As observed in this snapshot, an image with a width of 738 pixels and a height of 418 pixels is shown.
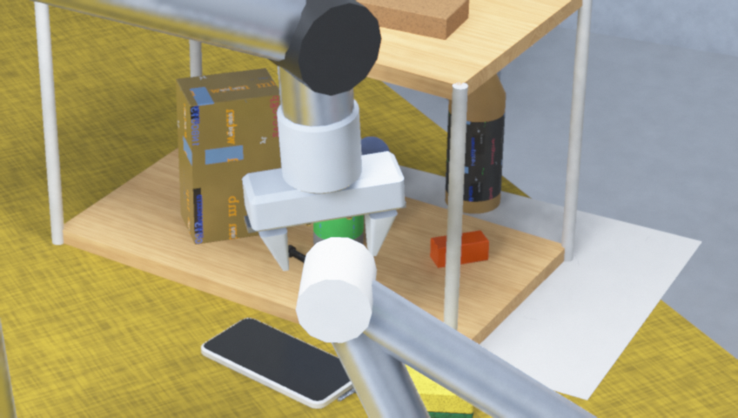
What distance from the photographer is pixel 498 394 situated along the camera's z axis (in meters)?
1.440

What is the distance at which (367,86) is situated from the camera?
2446mm

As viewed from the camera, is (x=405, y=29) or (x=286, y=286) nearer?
(x=405, y=29)

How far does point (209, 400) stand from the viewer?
1.862m

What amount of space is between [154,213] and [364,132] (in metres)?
0.318

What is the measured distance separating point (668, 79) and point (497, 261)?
2.405 meters

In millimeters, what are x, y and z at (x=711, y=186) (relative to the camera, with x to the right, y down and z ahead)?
(677, -44, 3956)

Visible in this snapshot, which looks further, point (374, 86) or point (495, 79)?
point (374, 86)

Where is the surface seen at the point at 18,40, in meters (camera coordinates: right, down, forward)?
(-0.446, -0.215, 2.549)

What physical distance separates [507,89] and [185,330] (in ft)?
8.002

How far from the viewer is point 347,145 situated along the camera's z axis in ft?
5.249

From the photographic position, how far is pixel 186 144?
2.043m

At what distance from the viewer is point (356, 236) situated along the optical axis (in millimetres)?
2063

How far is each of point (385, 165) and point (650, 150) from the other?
2504 mm

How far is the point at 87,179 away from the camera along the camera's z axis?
2230 mm

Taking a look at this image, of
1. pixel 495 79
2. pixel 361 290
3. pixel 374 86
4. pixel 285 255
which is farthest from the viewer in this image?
pixel 374 86

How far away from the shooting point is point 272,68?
2.487 meters
